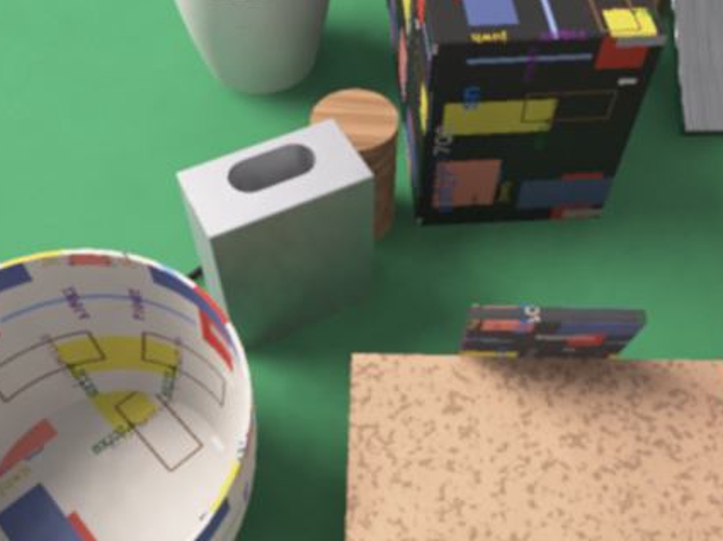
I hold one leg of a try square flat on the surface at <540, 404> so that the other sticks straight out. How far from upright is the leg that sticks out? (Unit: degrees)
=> Approximately 0°
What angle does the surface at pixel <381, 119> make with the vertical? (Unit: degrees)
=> Approximately 90°
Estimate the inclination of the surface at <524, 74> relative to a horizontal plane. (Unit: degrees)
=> Approximately 90°
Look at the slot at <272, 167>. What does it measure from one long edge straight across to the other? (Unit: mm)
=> Approximately 16 mm
